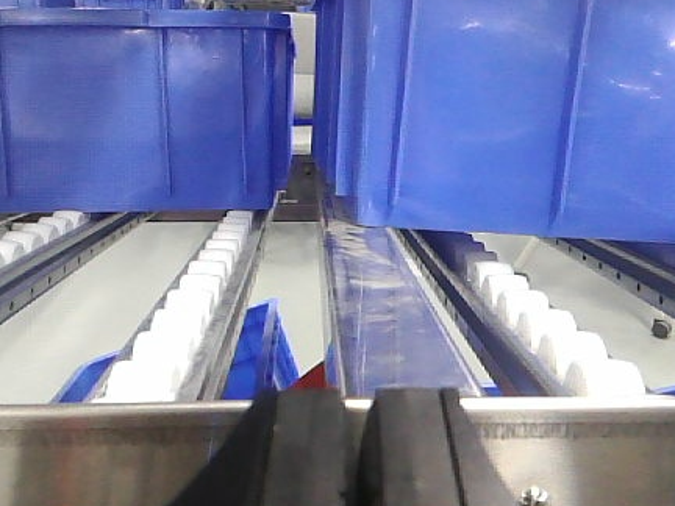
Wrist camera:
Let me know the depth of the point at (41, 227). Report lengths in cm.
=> ~60.5 cm
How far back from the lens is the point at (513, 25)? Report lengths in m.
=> ~0.441 m
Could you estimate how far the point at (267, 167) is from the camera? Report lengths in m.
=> ~0.700 m
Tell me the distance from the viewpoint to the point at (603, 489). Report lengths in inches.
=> ~6.8 in
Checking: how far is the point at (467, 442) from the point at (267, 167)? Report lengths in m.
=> ~0.620 m
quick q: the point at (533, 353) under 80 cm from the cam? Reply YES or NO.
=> YES
